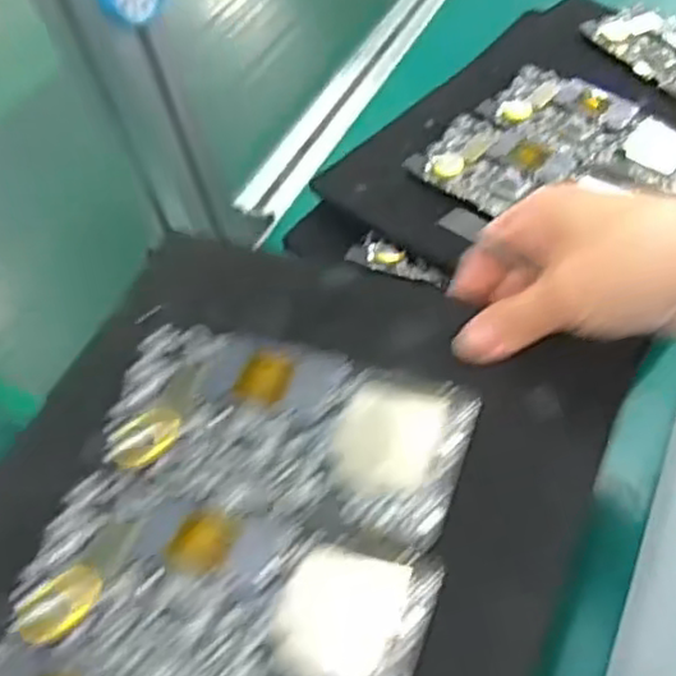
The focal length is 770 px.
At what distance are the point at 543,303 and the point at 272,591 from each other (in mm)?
154

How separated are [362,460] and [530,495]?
0.071 m

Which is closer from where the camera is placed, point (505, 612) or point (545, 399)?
point (505, 612)

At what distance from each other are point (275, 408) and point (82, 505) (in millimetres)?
86

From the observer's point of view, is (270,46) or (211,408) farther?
(270,46)

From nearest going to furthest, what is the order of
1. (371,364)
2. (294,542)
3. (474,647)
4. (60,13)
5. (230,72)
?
1. (474,647)
2. (294,542)
3. (371,364)
4. (60,13)
5. (230,72)

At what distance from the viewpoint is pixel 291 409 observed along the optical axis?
13.37 inches

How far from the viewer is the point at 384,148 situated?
0.538 m

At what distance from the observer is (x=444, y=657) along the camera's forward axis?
10.65 inches

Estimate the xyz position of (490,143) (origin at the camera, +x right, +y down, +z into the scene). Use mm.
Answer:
(104, -130, 522)

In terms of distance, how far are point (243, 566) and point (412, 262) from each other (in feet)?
0.831

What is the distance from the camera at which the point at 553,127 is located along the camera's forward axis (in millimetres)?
529

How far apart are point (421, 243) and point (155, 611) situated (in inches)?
11.36

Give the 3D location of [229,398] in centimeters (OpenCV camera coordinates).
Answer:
(-4.6, 2.7, 34.9)

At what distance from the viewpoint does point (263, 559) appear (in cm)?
30.3

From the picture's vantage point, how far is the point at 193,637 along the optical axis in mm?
287

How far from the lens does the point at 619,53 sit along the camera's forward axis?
577 millimetres

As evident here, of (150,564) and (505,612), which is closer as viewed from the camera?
(505,612)

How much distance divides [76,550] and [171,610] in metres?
0.048

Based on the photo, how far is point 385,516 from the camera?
11.98 inches

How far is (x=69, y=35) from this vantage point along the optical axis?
0.402 meters

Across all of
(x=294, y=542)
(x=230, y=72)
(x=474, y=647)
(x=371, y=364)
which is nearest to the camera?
(x=474, y=647)

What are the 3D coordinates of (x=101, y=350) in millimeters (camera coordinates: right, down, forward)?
(-110, 8, 395)
